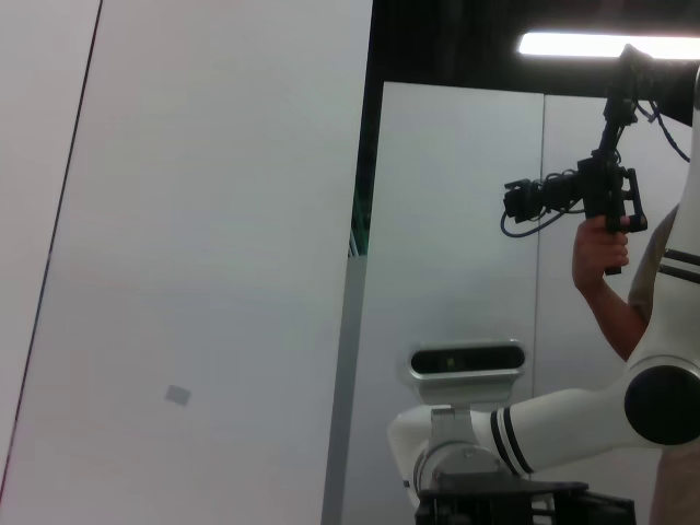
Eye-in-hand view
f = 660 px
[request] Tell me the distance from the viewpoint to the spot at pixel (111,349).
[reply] 0.82 meters
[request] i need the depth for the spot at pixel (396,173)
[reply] 1.45 meters
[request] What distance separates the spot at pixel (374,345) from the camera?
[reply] 1.35 meters
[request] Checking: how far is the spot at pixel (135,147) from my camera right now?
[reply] 0.89 meters
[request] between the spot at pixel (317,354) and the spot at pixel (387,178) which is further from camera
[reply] the spot at pixel (387,178)
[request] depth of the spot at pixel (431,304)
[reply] 1.38 meters
